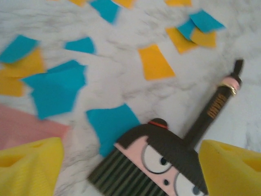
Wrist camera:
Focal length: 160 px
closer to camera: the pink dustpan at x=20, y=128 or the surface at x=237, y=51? pink dustpan at x=20, y=128
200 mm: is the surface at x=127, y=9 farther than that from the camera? Yep
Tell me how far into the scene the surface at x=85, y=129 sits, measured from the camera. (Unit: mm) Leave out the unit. 217
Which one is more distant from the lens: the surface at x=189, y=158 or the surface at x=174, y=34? surface at x=174, y=34
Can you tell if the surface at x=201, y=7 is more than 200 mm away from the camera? Yep
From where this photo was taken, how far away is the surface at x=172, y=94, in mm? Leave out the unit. 252
